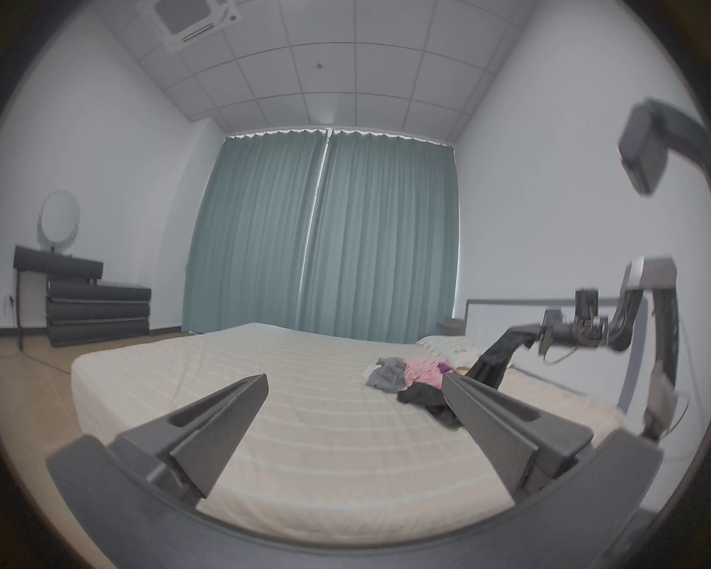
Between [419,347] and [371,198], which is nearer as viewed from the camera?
[419,347]

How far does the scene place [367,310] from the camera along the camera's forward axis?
6.552ft

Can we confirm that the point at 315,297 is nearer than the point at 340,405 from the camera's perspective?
No

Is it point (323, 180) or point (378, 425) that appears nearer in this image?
point (378, 425)

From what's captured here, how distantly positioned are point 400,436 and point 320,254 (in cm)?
182.6

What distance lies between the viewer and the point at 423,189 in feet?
6.76

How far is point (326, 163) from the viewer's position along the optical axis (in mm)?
2079

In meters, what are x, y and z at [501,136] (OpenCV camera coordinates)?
(1.254, -1.266, 1.119)

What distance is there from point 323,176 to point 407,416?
2.35 meters

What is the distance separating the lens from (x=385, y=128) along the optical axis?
2.04 meters

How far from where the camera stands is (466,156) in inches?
70.08

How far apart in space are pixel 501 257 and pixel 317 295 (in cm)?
173.4

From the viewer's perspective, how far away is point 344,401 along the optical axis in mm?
595

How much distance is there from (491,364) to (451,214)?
213.7 cm

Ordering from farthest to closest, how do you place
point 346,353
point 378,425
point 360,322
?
point 360,322
point 346,353
point 378,425

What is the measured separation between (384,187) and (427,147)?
0.91 metres

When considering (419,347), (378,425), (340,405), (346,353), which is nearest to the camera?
(378,425)

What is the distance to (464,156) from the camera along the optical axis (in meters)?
1.83

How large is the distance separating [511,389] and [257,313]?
228.5cm

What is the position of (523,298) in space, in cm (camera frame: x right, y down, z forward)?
(109.2, 9.3, 99.1)

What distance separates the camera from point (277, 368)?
0.77 metres

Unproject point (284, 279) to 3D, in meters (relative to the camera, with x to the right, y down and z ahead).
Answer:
(-0.762, -0.049, 2.026)

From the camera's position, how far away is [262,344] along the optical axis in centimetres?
107.2
